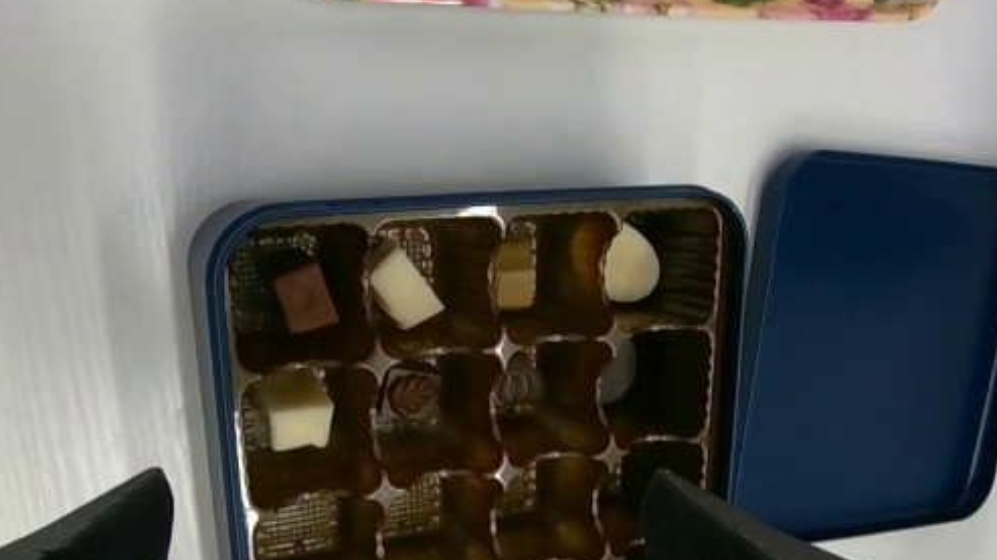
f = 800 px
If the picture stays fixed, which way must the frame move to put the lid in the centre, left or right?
right

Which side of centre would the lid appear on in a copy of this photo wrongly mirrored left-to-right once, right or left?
left

